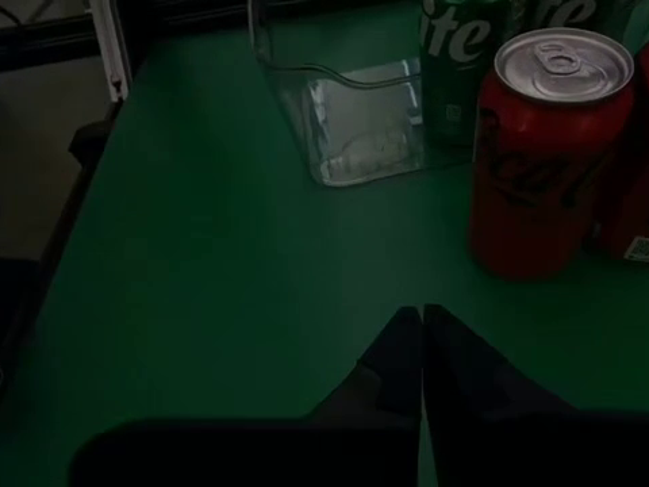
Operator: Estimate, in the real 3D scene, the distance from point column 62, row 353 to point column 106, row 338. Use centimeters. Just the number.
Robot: 2.8
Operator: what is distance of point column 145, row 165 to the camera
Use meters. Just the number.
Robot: 0.392
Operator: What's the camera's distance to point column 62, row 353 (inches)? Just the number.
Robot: 11.4
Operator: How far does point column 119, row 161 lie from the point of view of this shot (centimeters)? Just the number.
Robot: 40.1
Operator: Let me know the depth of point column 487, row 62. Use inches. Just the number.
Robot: 10.3
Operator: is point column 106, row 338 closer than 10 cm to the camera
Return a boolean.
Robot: False
